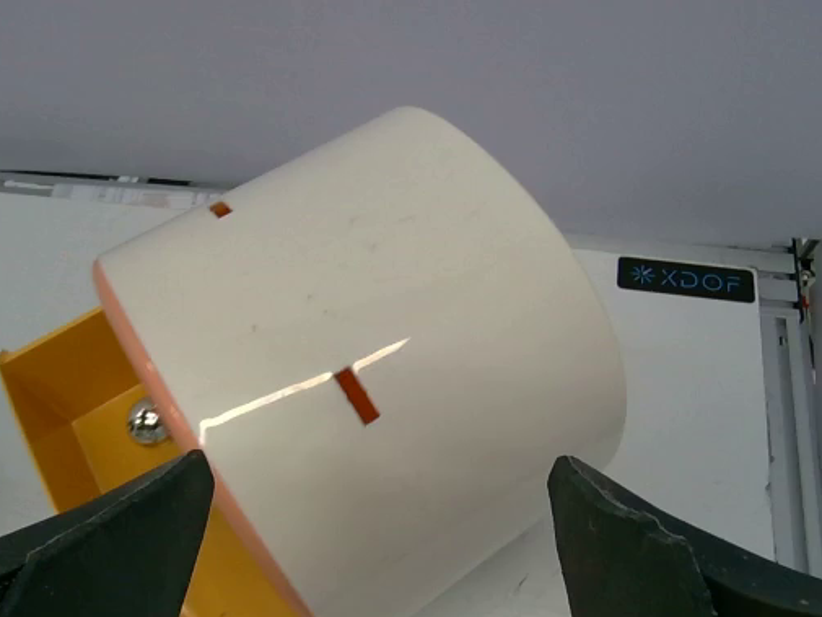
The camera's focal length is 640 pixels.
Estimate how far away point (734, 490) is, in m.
0.451
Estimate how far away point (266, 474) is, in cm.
22.5
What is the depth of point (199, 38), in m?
0.493
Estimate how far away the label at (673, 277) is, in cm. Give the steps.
Real size ≈ 11.3 cm
Edge pixels: (617, 271), (754, 287)
Apparent size = √((754 - 617)² + (287 - 271)²) = 138 px
Distance from the camera = focal length · real size / apparent size = 640 · 11.3 / 138 = 52.4 cm
